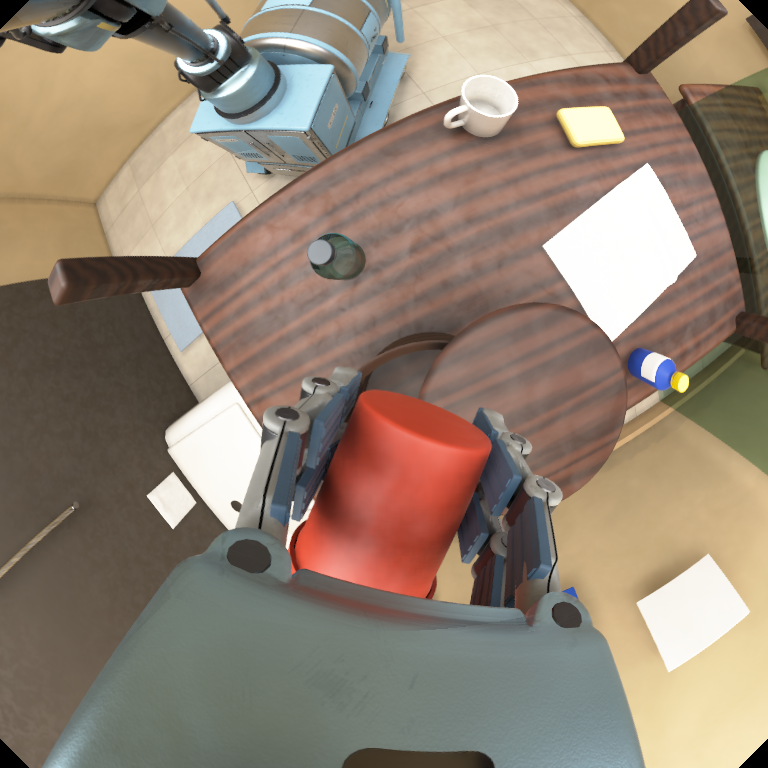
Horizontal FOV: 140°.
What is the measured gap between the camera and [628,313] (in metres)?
0.455

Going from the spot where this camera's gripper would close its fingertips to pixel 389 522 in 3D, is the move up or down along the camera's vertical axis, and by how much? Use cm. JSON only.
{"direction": "down", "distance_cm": 1.9}

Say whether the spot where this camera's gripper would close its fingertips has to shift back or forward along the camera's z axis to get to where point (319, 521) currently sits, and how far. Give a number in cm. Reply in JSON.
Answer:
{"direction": "back", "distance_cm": 2.6}

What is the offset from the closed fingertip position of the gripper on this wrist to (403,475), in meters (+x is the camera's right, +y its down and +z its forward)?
(-0.004, 0.001, -0.044)

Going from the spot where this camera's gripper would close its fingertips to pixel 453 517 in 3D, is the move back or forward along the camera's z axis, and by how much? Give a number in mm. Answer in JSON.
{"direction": "back", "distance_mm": 36}

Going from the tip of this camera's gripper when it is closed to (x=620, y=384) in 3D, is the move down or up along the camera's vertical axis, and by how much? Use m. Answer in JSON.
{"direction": "up", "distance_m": 0.029}

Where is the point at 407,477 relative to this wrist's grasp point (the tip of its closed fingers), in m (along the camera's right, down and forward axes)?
(-0.003, 0.001, -0.044)

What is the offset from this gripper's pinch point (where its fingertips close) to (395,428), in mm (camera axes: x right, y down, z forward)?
(-7, -15, -43)

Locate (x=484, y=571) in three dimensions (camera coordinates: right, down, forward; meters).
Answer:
(0.037, 0.068, 0.097)

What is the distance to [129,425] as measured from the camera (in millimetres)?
1053

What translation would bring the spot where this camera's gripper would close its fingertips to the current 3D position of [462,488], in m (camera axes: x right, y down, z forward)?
(0.018, 0.008, -0.039)

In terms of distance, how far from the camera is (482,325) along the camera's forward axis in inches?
12.50

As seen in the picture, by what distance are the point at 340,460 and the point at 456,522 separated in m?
0.052

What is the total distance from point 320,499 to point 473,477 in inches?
2.48

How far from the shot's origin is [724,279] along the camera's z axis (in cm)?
38.8

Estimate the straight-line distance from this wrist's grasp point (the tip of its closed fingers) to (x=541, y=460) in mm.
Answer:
291

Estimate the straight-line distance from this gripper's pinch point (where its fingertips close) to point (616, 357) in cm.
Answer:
32.0

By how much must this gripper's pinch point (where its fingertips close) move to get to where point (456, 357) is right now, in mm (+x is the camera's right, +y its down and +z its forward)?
(67, -58, 184)

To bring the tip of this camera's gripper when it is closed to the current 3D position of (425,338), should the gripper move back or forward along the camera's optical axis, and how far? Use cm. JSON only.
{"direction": "forward", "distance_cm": 28.4}

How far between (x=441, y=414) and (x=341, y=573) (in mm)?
80
